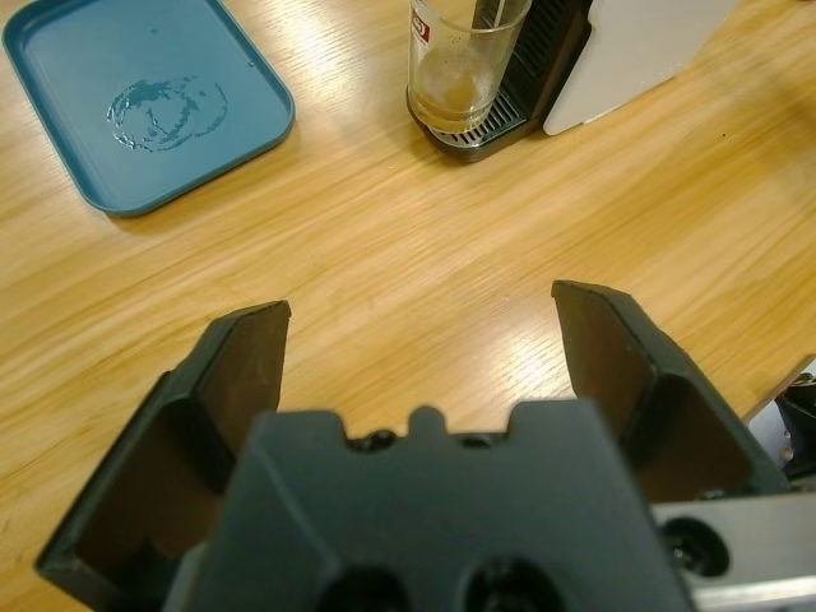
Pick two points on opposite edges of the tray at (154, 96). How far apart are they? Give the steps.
Physical size ≈ 17.1 cm
Edges: (47, 129), (240, 29)
Size in the image = √((240 − 47)² + (129 − 29)²) = 217 px
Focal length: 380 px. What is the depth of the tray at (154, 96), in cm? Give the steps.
Depth = focal length × physical size ÷ size in the image = 380 × 17.1 ÷ 217 = 29.9 cm
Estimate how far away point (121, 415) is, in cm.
24.6
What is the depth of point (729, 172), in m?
0.339
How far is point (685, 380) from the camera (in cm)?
7.2
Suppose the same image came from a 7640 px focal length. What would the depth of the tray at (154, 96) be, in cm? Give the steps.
Depth = focal length × physical size ÷ size in the image = 7640 × 17.1 ÷ 217 = 602.0 cm
